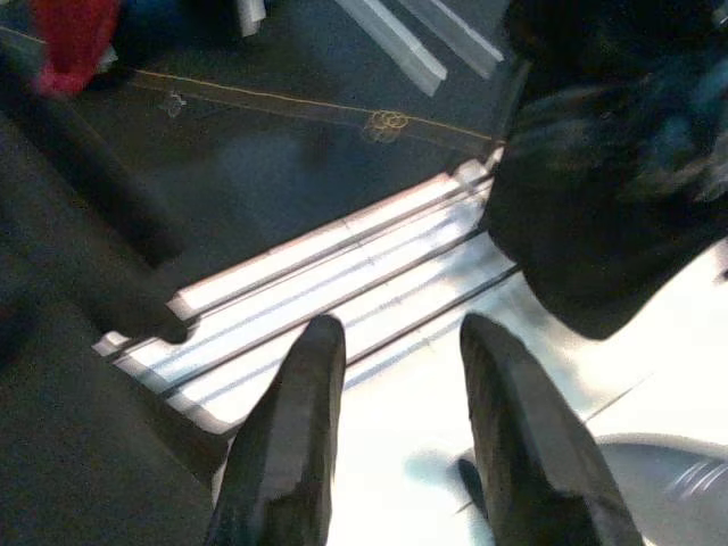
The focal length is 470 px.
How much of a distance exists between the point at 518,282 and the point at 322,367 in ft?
3.262

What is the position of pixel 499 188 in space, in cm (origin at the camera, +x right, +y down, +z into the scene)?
(23.1, -14.8, 80.5)

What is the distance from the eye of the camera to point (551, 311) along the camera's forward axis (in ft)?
2.639

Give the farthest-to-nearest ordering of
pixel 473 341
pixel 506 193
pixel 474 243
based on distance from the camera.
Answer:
pixel 474 243, pixel 506 193, pixel 473 341

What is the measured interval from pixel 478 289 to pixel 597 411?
1.085 ft

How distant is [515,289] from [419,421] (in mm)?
366

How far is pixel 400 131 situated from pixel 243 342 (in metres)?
0.660

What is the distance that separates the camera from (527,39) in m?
0.583

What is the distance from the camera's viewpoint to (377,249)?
1019mm

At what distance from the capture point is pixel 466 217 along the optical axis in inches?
42.58

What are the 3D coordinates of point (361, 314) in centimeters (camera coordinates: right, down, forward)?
(-1.3, 8.5, 94.4)

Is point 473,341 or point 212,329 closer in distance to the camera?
point 473,341

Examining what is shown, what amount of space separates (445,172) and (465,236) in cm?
17.6

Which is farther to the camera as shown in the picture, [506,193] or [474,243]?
[474,243]

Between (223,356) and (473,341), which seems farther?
(223,356)

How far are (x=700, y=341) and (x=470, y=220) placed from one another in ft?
1.824

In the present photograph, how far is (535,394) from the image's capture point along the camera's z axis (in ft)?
0.240

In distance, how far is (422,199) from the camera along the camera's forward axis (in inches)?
42.78

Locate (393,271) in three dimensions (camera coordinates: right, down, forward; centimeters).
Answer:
(5.4, -0.4, 99.6)

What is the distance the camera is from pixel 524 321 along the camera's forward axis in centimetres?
97.8

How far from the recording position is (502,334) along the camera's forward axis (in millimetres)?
90

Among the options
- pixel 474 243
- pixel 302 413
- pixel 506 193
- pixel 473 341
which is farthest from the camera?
pixel 474 243

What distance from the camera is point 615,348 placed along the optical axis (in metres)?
0.964
